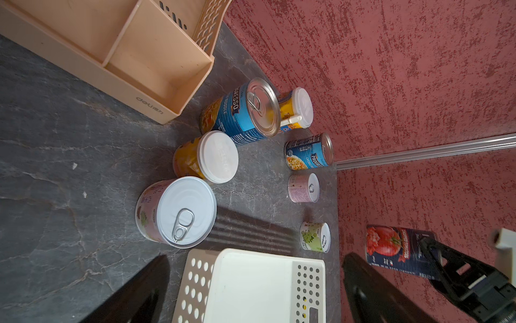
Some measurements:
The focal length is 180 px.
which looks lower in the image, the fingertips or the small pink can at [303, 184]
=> the fingertips
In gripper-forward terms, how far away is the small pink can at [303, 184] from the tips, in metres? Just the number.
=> 0.346
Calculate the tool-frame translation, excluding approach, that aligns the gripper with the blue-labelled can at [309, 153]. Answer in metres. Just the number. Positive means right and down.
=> 0.140, 0.112
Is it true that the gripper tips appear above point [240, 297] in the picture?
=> yes
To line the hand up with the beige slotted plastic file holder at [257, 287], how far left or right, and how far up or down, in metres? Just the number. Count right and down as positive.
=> 0.002, 0.284
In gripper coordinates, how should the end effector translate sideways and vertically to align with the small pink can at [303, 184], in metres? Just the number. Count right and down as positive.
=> 0.129, 0.187
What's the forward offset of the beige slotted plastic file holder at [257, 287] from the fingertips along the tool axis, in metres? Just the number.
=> 0.152
